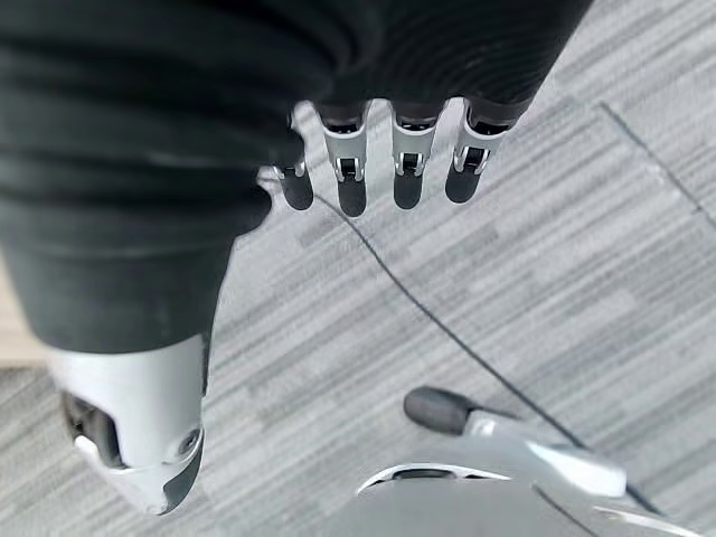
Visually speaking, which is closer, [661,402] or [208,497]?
[661,402]

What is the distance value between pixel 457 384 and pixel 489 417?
0.064m

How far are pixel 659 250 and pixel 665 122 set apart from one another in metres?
0.199

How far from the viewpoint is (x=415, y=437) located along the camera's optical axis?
557mm

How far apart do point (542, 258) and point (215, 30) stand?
23.57 inches

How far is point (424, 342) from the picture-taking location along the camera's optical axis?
0.565m

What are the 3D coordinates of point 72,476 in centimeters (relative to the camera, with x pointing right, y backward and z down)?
(-51.0, -66.9, 36.4)

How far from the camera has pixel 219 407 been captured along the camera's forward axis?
62.4cm

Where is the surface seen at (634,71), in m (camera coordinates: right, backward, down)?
(0.467, -0.553, -0.340)

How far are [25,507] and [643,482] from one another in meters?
1.074

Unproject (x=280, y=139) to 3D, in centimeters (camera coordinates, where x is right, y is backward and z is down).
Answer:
(-1.1, -6.4, -2.6)

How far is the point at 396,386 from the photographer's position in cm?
56.8

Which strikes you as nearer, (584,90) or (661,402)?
(661,402)

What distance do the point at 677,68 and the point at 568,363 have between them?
19.43 inches

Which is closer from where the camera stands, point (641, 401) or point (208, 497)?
point (641, 401)

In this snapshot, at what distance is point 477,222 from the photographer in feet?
1.885

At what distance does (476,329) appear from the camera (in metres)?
0.550

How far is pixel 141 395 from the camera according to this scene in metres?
0.068

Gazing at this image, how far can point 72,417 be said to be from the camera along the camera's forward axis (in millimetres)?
71

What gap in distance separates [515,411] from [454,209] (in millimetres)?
327

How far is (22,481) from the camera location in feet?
2.263
